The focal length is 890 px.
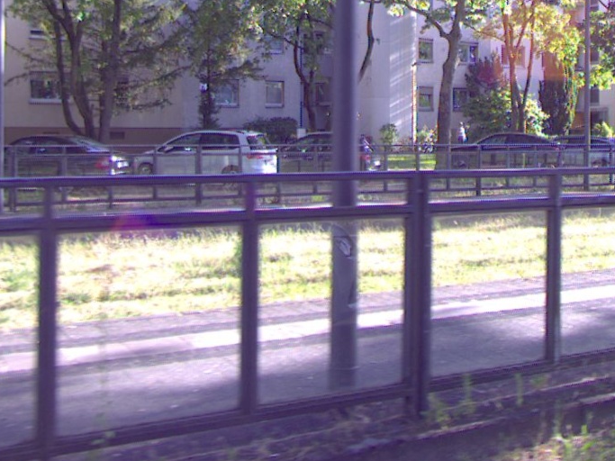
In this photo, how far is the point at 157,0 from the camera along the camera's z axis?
4123 cm

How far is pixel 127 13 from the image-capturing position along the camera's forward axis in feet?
123

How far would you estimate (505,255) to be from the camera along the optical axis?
9.53 metres

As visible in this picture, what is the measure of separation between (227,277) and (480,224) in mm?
5472

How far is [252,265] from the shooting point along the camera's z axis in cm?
920

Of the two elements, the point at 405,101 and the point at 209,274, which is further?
the point at 405,101

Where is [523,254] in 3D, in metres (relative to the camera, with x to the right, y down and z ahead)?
(2.43, 0.26, 9.92)

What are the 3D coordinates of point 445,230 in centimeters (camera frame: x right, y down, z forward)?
(187, -1, 1196)

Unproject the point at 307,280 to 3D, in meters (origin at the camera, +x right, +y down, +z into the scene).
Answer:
(0.01, 0.43, 8.20)

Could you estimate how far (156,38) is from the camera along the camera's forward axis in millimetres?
37193

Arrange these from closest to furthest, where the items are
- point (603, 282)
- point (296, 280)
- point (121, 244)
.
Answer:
point (603, 282) < point (296, 280) < point (121, 244)

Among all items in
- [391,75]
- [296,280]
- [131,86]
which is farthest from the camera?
[391,75]

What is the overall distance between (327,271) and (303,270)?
0.76ft

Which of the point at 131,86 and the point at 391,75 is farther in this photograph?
the point at 391,75

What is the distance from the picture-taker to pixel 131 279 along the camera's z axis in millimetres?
8316

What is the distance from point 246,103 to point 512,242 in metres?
36.5

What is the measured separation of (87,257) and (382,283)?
3.47m

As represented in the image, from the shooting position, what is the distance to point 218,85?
45.5 meters

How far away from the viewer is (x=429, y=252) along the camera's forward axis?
3.59m

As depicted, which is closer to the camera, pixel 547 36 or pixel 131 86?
pixel 131 86

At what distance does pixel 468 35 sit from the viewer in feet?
177

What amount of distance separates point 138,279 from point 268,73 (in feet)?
129

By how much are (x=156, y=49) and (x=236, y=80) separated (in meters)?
4.50
